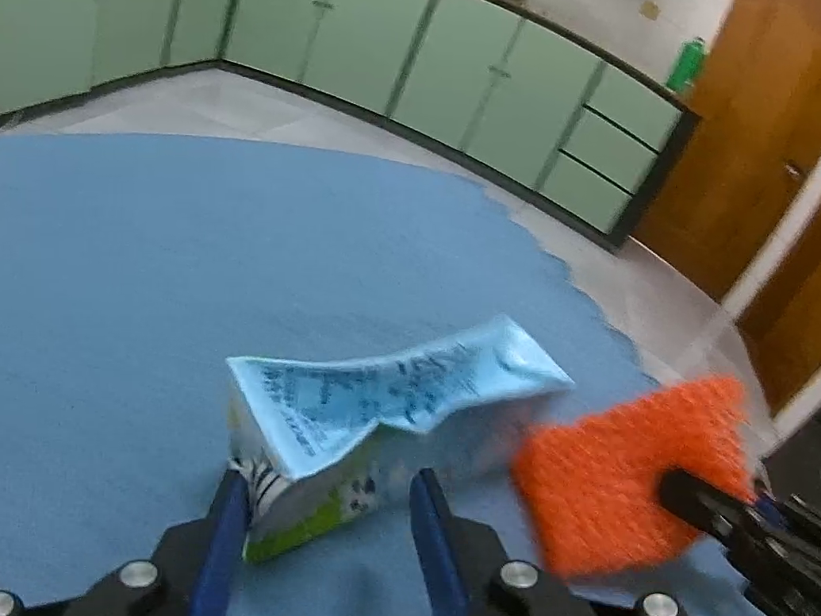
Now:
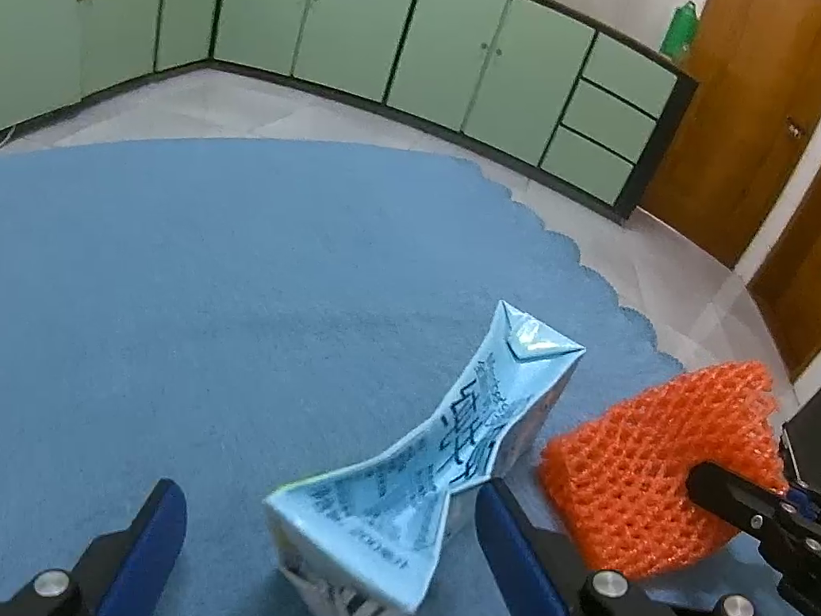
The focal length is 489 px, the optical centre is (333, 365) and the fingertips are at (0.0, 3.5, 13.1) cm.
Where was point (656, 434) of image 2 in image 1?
[626, 442]
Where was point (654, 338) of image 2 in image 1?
[635, 359]
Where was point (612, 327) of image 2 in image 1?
[597, 346]
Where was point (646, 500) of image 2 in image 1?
[613, 503]
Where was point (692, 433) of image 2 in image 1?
[663, 442]
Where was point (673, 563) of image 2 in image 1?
[638, 562]
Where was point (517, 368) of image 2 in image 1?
[500, 375]
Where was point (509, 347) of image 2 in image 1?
[496, 355]
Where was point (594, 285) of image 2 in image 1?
[583, 306]
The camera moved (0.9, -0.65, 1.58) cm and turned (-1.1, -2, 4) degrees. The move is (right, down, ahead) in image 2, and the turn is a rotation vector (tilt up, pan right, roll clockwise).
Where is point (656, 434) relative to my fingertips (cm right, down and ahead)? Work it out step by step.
In image 1: (626, 442)
Lens distortion: too large to triangulate
Estimated depth ≈ 15.8 cm
Right of the camera ≈ 12.6 cm
Down from the camera ≈ 2.7 cm
Offset = (right, down, depth) − fingertips = (12.6, 2.7, 15.8) − (0.0, 3.5, 13.1) = (12.6, -0.8, 2.7) cm
If I closed now, would that point be between the fingertips? no
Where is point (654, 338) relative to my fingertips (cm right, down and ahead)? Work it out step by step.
In image 1: (635, 359)
Lens distortion: too large to triangulate
Estimated depth ≈ 23.4 cm
Right of the camera ≈ 18.3 cm
Down from the camera ≈ -1.5 cm
Offset = (right, down, depth) − fingertips = (18.3, -1.5, 23.4) − (0.0, 3.5, 13.1) = (18.3, -5.0, 10.3) cm
If I closed now, would that point be between the fingertips? no
